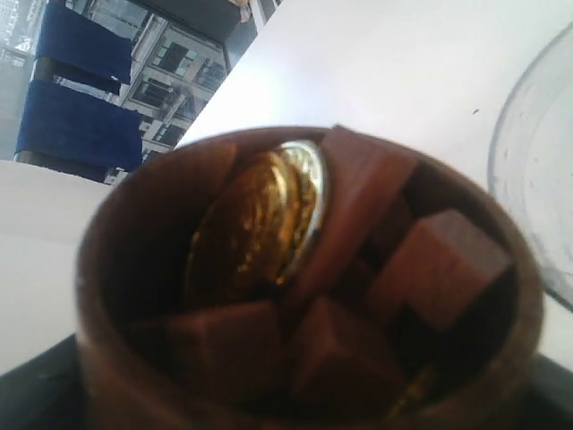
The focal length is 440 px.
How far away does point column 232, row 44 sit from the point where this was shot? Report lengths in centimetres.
174.6cm.
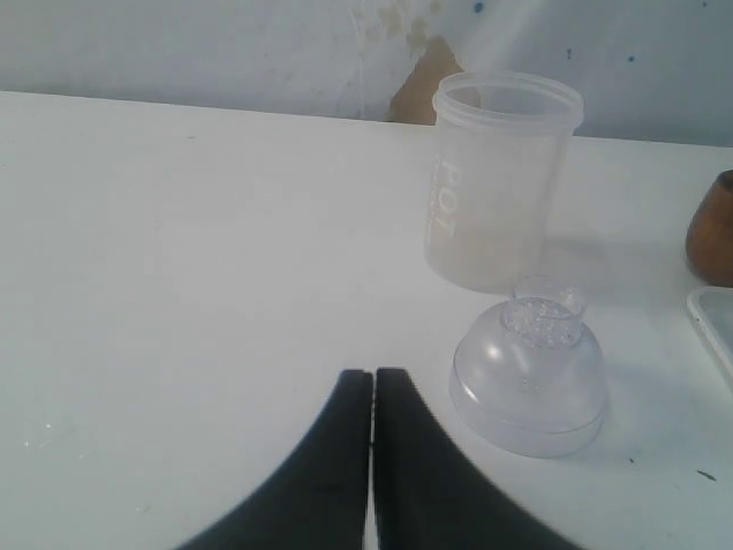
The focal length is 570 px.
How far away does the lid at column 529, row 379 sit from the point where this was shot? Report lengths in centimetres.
30.2cm.
